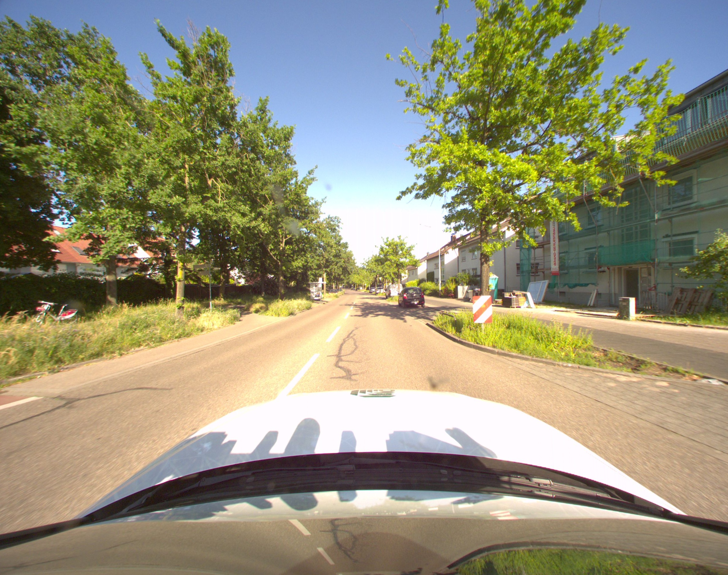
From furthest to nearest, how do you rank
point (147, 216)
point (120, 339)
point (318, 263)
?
point (318, 263), point (147, 216), point (120, 339)

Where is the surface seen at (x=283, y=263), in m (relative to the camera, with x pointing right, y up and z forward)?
(-6.85, 1.75, 21.75)

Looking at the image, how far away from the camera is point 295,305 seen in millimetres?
19040

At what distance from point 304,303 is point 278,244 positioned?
29.1 feet

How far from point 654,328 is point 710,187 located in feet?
28.4

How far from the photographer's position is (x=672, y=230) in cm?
1272

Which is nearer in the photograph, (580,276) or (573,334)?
(573,334)

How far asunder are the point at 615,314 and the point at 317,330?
460 inches

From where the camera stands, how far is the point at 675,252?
11824 millimetres

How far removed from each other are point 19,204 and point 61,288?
7649 millimetres

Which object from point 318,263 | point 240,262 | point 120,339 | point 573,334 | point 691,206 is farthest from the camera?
point 318,263

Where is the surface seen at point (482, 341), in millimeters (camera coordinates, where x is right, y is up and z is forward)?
(2847, -1379, 6832)

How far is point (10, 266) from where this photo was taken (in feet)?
51.9

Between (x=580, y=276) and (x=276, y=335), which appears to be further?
(x=580, y=276)

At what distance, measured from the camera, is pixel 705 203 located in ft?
35.4

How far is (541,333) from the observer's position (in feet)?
20.4

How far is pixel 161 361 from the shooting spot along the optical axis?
254 inches

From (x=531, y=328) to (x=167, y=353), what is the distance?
9.35 m

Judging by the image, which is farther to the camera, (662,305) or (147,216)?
(662,305)

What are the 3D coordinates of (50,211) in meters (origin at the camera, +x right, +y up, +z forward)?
(-17.77, 4.10, 15.21)

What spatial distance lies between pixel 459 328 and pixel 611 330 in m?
4.17

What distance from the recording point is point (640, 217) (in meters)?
14.4

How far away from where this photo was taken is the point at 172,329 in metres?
9.34
